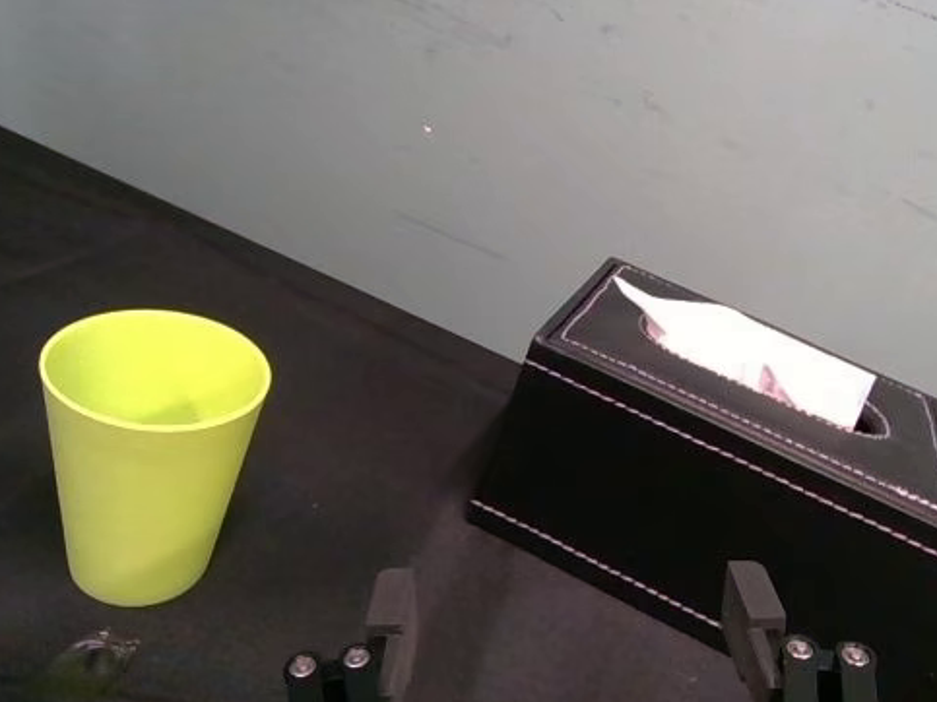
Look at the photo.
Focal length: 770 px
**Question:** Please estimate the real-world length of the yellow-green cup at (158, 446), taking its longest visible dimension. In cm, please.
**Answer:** 9.5 cm.

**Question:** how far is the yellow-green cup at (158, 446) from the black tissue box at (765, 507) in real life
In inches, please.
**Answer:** 8.2 in.

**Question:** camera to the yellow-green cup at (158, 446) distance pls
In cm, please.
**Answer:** 20.7 cm.

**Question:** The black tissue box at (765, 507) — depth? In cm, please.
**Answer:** 28.5 cm.

